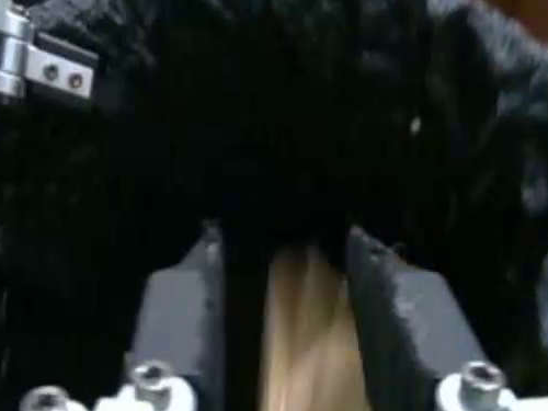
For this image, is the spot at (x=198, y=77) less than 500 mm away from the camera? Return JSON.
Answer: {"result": true}
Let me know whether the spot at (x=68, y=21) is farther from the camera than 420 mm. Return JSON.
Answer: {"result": false}
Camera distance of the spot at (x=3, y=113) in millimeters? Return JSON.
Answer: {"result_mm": 221}
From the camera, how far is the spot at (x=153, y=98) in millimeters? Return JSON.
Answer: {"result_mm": 248}
